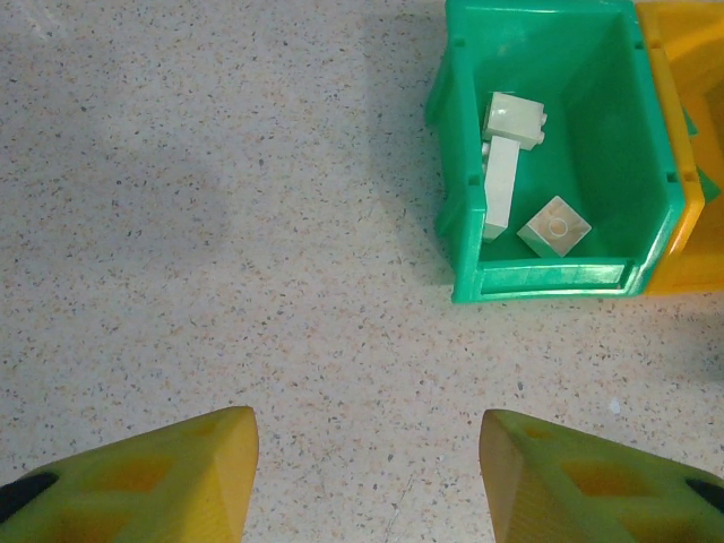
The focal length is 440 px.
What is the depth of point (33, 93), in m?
0.320
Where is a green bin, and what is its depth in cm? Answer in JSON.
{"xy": [571, 55], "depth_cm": 30.7}
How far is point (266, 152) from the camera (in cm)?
31.8
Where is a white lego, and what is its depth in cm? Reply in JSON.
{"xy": [557, 226], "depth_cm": 28.9}
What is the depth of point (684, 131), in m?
0.249
